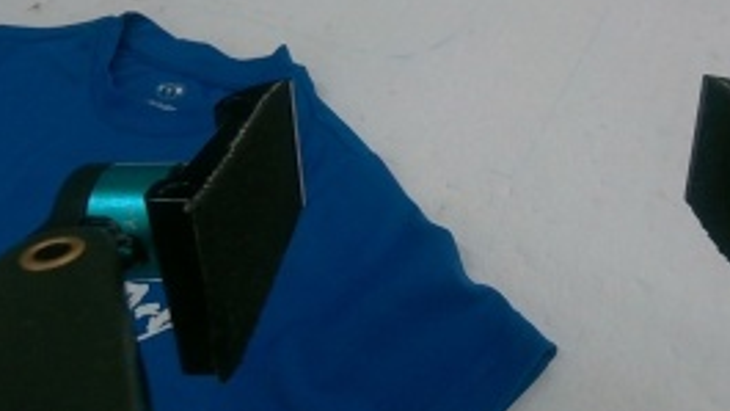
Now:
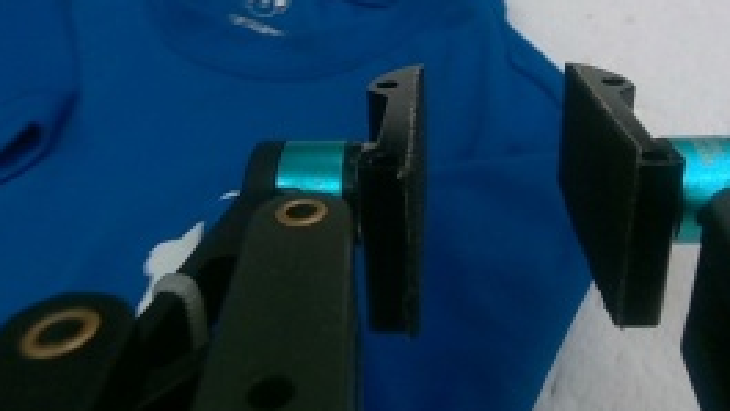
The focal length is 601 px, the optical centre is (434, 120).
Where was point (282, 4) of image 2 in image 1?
[180, 91]
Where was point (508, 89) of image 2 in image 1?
[308, 132]
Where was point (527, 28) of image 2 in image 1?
[330, 100]
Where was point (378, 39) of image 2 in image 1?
hidden
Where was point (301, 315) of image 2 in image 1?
on the gripper
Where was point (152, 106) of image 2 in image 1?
[89, 156]
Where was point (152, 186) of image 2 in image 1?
hidden
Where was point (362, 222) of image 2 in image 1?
on the gripper
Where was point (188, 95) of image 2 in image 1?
[113, 148]
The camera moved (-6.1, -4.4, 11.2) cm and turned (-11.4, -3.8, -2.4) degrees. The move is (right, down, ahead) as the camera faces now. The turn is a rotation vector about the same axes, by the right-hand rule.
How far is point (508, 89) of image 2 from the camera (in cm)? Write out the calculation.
Same point in image 1: (308, 132)
Lens distortion: small
With the camera's turn undone = (308, 132) rotated by (11.4, 3.8, 2.4) degrees = (350, 7)
Shift in x = 350 - 508 = -158 px
Pixels from centre = 350 - 434 = -84 px
Depth = (focal length * move right - pixels from centre * move ahead) / shift = (601 * (-6.1) - (-84) * 11.2) / (-158) = (-3666.1 - (-940.8)) / (-158) = -2725.3 / (-158) = 17.2 cm
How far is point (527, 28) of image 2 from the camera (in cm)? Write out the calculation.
Same point in image 1: (330, 100)
Lens distortion: small
With the camera's turn undone = (330, 100) rotated by (11.4, 3.8, 2.4) degrees = (372, -25)
Shift in x = 372 - 527 = -155 px
Pixels from centre = 372 - 434 = -62 px
Depth = (focal length * move right - pixels from centre * move ahead) / shift = (601 * (-6.1) - (-62) * 11.2) / (-155) = (-3666.1 - (-694.4)) / (-155) = -2971.7 / (-155) = 19.2 cm
